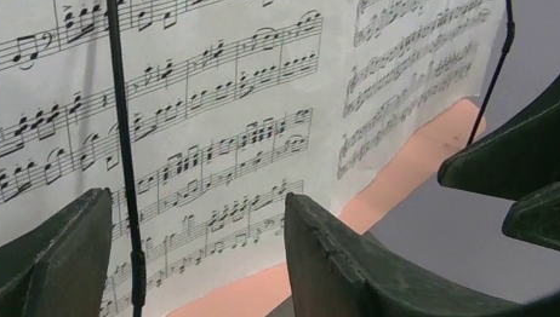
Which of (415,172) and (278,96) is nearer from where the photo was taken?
(278,96)

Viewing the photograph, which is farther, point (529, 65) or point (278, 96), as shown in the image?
point (529, 65)

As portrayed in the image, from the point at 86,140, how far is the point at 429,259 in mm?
888

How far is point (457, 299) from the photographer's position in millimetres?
76

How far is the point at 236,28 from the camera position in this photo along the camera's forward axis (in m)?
0.19

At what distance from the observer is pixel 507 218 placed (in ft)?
0.80

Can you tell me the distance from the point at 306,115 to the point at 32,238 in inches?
6.75

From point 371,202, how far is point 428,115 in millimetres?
100

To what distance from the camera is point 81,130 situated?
0.15m

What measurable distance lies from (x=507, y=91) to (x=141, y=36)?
2.358 feet

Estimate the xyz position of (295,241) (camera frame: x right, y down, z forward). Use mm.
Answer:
(3, 20, 131)

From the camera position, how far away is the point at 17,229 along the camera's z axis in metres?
0.15

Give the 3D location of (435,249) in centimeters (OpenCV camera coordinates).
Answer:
(26.2, 15.6, 95.1)

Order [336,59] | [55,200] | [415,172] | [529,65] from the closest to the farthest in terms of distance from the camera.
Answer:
[55,200], [336,59], [415,172], [529,65]

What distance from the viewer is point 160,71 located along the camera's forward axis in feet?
0.56

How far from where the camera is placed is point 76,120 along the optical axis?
0.15 meters

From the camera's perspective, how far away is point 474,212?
882 millimetres

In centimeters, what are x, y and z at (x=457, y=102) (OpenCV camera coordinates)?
(13.7, -4.5, 43.2)

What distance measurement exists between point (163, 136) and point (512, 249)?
80.6 centimetres

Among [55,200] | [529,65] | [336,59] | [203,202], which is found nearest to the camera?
[55,200]

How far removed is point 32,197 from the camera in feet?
0.50

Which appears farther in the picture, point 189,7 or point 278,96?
point 278,96

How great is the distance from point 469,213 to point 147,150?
790 millimetres
